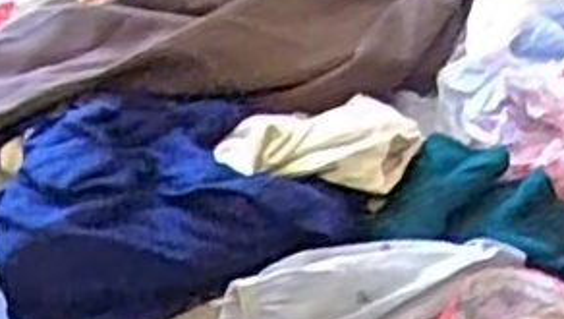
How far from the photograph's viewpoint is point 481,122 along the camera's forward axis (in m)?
0.717

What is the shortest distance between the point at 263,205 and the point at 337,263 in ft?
0.165

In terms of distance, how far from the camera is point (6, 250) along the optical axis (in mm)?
659

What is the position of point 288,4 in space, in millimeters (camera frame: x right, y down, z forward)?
(4, -100, 769)

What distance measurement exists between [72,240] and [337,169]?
152 mm

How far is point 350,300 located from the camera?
61.6 centimetres

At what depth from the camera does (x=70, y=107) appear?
72.3 centimetres

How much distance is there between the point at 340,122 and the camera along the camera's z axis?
2.283 ft

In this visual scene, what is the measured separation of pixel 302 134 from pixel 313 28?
111mm

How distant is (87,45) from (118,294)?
0.643 feet

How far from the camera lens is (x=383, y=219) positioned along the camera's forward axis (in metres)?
0.677

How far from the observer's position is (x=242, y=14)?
2.468 feet

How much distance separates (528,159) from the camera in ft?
2.257

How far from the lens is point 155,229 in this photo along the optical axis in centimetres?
64.1

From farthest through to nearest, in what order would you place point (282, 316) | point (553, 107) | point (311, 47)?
point (311, 47)
point (553, 107)
point (282, 316)

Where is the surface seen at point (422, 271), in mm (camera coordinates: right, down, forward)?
(71, 57, 614)

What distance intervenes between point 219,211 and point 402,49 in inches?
7.29

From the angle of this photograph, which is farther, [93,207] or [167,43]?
[167,43]

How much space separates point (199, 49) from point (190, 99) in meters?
0.032

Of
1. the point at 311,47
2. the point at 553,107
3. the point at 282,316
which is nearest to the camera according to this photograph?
the point at 282,316

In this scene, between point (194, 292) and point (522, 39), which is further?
point (522, 39)

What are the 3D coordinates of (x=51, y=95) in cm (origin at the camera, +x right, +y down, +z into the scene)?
(-14.8, -4.1, 75.7)

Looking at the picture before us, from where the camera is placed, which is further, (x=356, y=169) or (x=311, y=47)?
(x=311, y=47)
